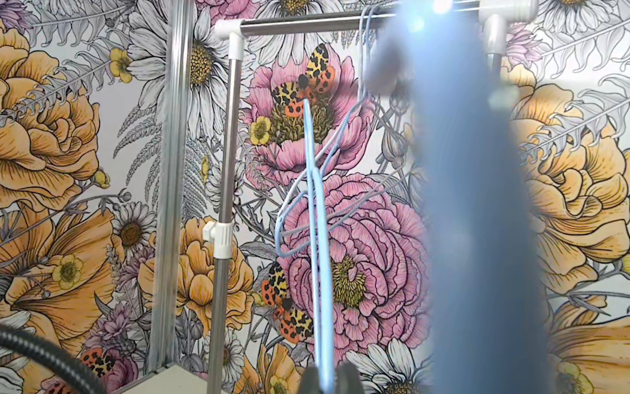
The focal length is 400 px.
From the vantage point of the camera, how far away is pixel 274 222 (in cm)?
86.8

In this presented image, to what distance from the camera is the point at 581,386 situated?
1.933 ft

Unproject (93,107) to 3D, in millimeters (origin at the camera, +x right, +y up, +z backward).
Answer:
(-437, 168, -794)

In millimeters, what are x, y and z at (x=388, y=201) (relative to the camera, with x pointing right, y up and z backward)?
(133, -6, -723)

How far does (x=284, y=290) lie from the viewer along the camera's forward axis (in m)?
0.867

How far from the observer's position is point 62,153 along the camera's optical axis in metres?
0.766

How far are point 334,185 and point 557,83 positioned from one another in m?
0.405

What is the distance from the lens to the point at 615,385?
0.567 meters

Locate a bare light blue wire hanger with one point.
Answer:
(315,209)

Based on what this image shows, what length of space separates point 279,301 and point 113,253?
1.211ft

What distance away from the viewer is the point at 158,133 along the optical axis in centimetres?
92.8

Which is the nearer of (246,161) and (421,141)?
(421,141)

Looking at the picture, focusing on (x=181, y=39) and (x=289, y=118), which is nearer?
(x=289, y=118)

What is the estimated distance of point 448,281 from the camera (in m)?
0.078

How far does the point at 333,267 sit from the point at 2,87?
0.639m

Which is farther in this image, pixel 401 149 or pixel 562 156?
pixel 401 149

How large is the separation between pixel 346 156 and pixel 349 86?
12.4cm

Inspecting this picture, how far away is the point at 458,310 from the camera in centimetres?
7.5
